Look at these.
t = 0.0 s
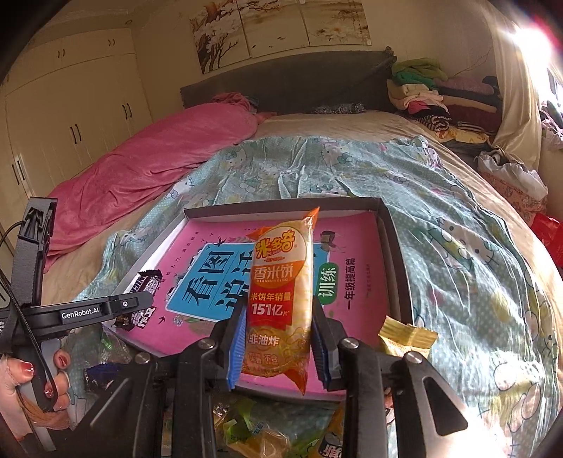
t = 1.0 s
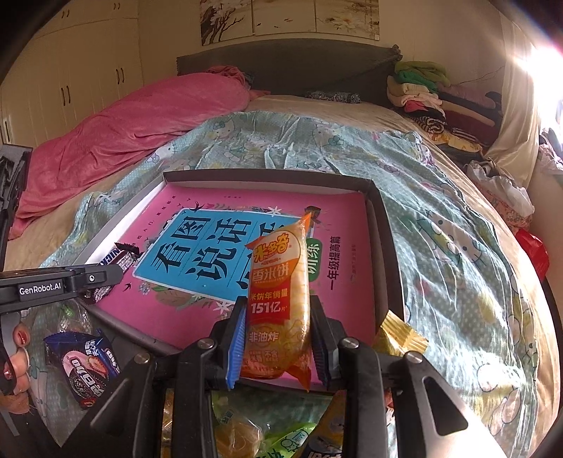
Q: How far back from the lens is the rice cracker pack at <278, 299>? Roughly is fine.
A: Close to 101 mm.
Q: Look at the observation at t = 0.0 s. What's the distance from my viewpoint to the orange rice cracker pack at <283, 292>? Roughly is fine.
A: It's 103 mm away.
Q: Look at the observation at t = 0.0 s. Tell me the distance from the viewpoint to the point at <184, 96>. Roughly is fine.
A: The depth is 1813 mm.
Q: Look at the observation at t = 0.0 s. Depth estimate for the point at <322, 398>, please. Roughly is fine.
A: 97 mm from the camera.
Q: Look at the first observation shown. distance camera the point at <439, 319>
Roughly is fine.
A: The camera is 141 mm from the point at <439, 319>.
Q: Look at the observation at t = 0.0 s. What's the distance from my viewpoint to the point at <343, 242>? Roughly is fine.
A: 235 mm, roughly.
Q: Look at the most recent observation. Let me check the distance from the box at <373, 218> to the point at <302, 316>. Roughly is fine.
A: They're about 152 mm apart.
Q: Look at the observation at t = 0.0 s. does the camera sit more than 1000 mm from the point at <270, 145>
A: No
